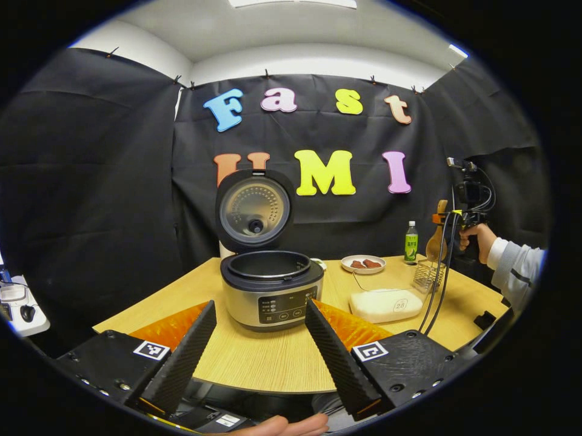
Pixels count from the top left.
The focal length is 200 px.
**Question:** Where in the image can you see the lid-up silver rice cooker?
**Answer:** <270, 291>

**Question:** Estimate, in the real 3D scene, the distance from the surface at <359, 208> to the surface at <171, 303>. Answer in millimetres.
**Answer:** 965 millimetres

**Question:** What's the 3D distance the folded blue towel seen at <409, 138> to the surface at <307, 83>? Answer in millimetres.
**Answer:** This image doesn't seem to have a folded blue towel in it.

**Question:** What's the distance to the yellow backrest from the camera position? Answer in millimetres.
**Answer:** There isn't a yellow backrest in this view.

